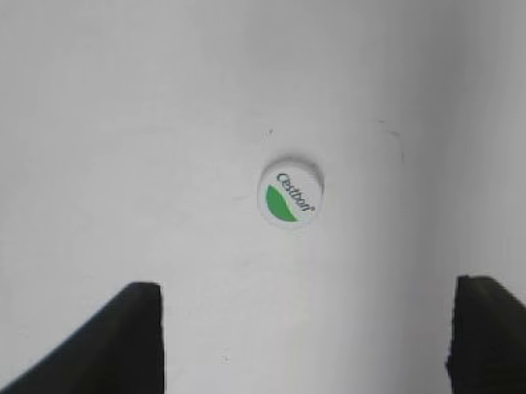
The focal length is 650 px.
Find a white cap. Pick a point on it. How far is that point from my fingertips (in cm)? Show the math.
Where the fingertips would meet: at (312, 329), depth: about 12.1 cm
White cap: at (290, 186), depth: about 29.3 cm
Ahead = object depth - fingertip depth = 29.3 - 12.1 = 17.2 cm
Right of the fingertips: about -1.1 cm
Down from the fingertips: about -2.8 cm
Total distance = sqrt(ahead^2 + right^2 + down^2) = sqrt(17.2^2 + (-1.1)^2 + (-2.8)^2) = 17.5 cm
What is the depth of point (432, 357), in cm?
32.7
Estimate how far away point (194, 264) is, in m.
0.317
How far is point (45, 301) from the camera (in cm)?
32.1
